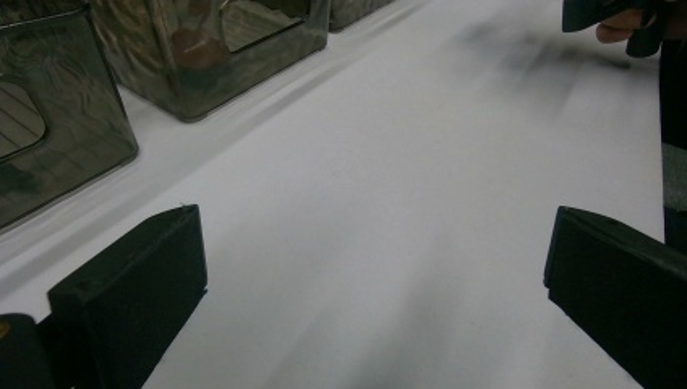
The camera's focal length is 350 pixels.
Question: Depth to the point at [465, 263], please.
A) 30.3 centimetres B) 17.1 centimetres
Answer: B

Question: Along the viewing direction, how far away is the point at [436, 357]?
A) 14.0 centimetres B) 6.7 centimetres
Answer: A

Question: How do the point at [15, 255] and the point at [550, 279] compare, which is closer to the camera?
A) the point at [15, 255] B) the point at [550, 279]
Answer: B

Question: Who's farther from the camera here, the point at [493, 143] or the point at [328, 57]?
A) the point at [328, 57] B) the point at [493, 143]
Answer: A

